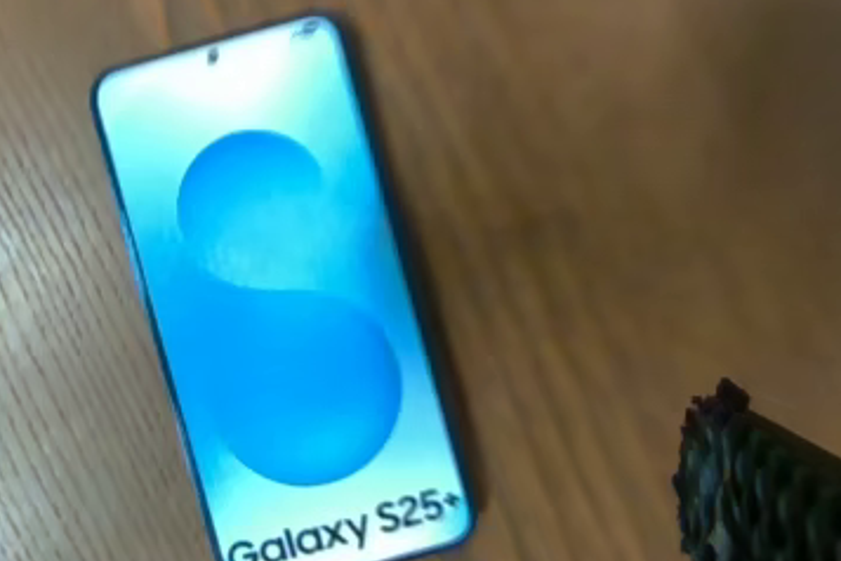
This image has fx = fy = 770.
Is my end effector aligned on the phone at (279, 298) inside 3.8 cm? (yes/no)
No.

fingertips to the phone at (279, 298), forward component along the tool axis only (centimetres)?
About 11.2 cm, forward only.

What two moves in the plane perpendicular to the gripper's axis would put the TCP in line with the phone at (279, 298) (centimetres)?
Move the gripper 0.9 cm to the left and 5.6 cm down.

